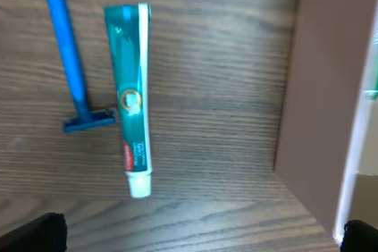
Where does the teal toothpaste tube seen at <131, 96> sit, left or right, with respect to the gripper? left
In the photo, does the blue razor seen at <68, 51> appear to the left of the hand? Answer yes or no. Yes.
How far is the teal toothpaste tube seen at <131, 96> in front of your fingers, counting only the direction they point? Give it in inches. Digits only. 5.1
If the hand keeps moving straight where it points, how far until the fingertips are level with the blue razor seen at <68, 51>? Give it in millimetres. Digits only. 138
